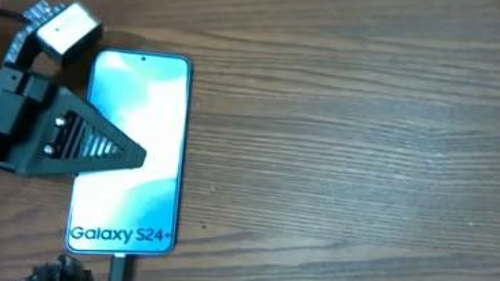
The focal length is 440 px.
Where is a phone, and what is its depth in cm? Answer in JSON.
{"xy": [124, 198], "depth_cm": 33.4}
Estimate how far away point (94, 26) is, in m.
0.336
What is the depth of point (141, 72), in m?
0.361
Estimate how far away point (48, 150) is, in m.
0.300
